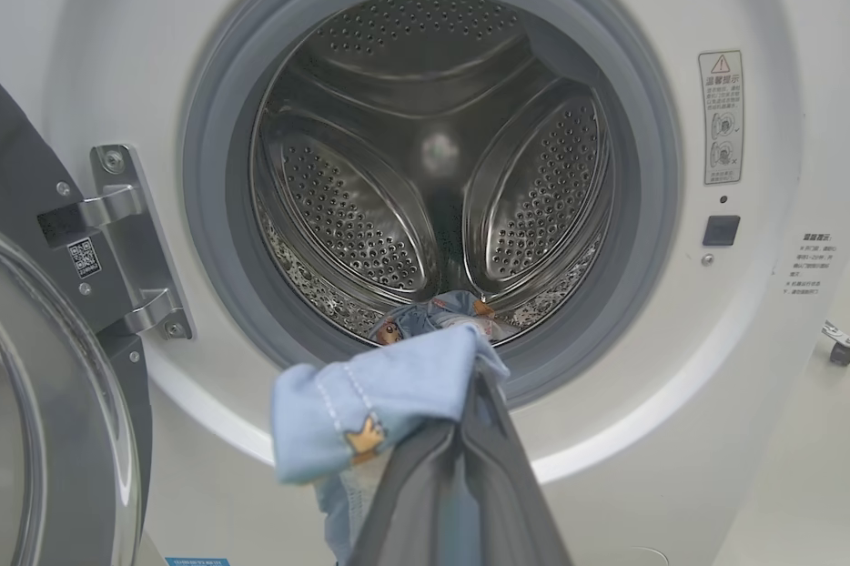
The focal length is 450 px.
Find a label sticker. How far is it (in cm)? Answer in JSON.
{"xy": [722, 71], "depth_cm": 26.0}
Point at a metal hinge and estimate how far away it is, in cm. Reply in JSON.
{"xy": [115, 212], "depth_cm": 26.5}
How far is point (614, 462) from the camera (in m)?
0.396
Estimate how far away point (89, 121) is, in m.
0.255
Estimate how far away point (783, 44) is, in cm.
24.7
